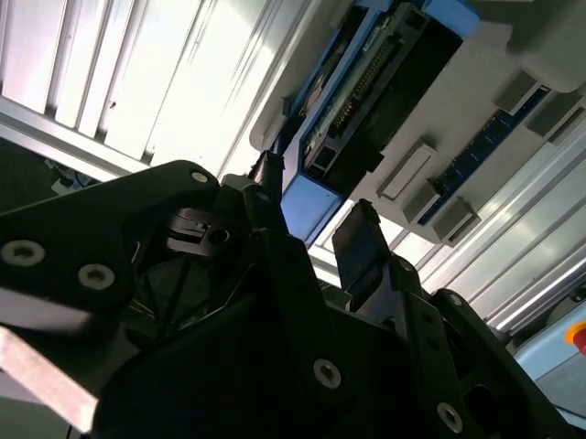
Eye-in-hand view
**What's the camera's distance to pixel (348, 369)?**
0.069m

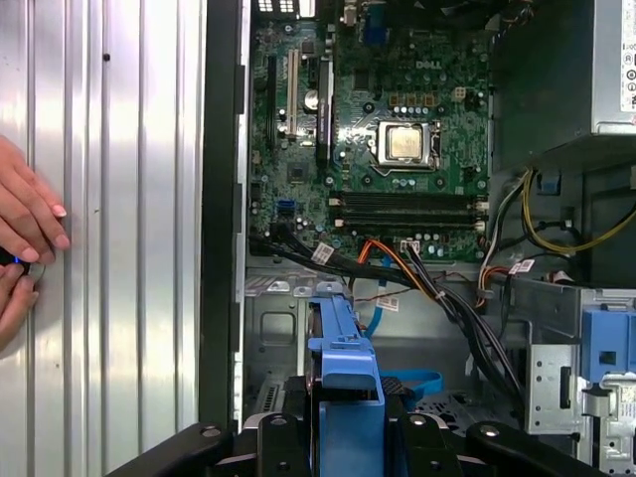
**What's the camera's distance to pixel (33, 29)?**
0.421m

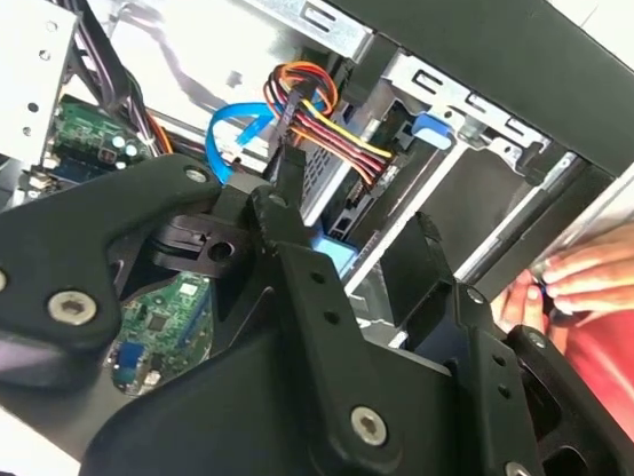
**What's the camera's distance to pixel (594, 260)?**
0.434m

